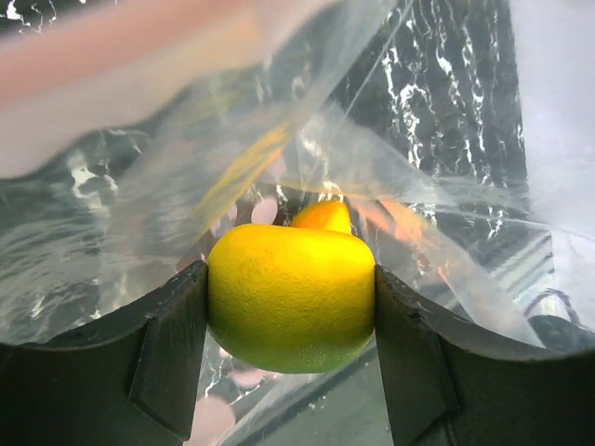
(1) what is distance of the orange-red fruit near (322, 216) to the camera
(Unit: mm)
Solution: 270 millimeters
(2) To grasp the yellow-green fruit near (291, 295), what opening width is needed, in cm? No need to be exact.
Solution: 6 centimeters
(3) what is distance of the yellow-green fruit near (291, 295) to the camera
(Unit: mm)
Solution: 120 millimeters
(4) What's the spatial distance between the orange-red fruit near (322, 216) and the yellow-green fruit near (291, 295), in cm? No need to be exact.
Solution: 15 centimeters
